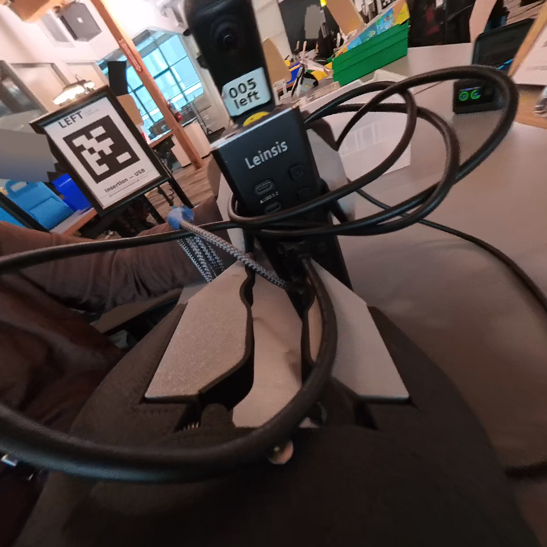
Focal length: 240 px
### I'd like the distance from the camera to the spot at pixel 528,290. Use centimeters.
17.3 cm

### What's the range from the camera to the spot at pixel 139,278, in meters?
0.395 m

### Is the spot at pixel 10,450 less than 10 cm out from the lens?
Yes

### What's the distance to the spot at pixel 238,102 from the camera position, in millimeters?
219 mm

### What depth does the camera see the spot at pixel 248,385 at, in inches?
3.0 in

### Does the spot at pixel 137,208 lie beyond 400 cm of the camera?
No

